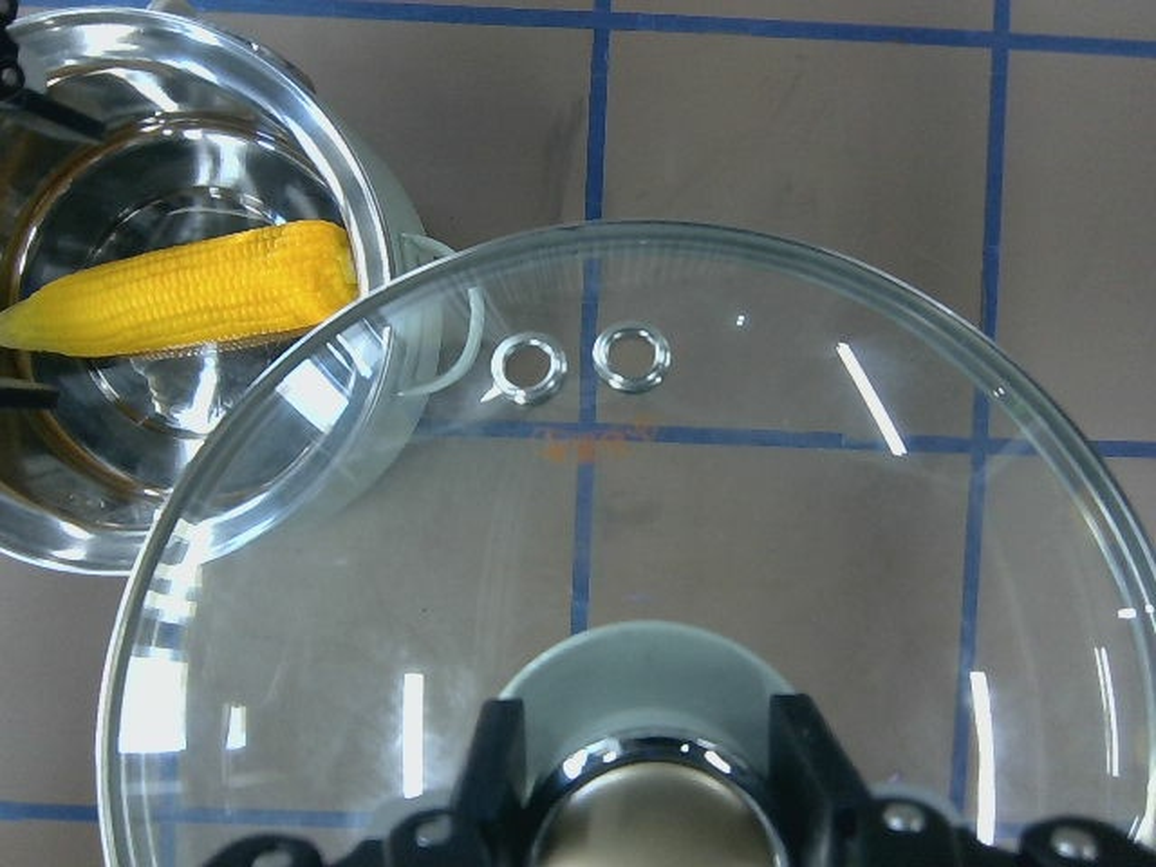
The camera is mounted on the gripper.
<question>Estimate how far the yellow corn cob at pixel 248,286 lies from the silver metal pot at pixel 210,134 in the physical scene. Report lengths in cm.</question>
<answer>8.7 cm</answer>
